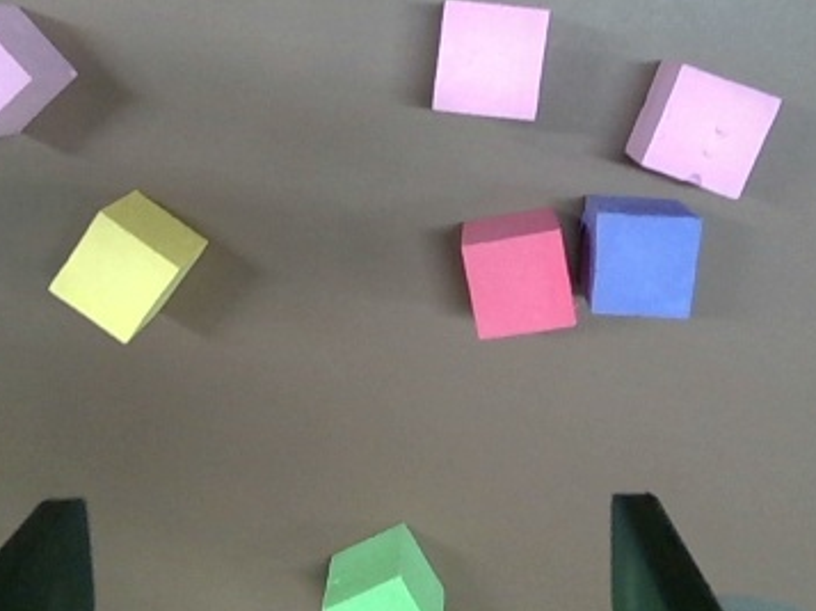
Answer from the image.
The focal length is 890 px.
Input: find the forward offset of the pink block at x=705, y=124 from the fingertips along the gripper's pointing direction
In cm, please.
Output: 34.1 centimetres forward.
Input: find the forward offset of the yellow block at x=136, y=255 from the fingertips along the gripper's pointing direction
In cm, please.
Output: 37.2 centimetres forward.
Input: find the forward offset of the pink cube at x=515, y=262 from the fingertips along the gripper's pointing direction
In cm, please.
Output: 35.6 centimetres forward.
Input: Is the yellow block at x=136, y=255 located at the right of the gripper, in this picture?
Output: No.
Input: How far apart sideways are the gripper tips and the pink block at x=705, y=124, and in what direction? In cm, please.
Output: Roughly 17.9 centimetres to the right.
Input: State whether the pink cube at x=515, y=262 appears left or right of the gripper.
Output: The answer is right.
